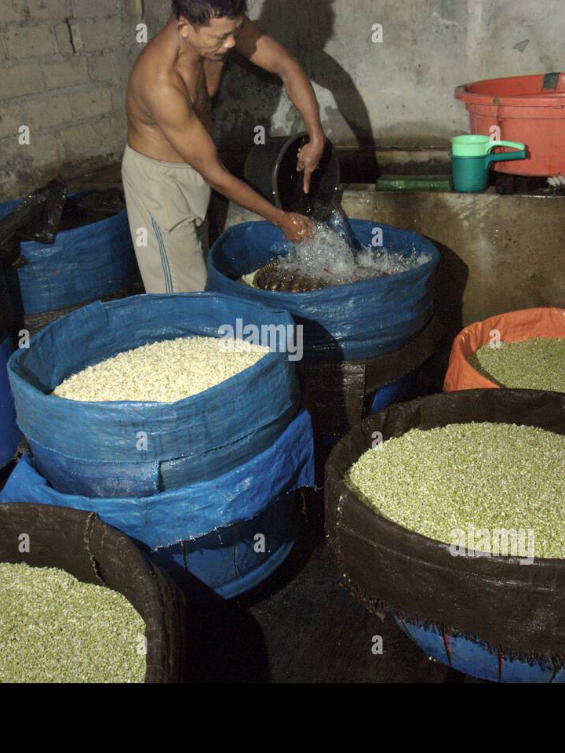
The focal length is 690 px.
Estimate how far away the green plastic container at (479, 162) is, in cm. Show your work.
Opposite edges: (450, 154), (527, 154)
Actual size ≈ 36.4 cm
Size in the image = 527 − 450 = 77 px
Depth = focal length × actual size / size in the image = 690 × 36.4 / 77 = 326.2 cm
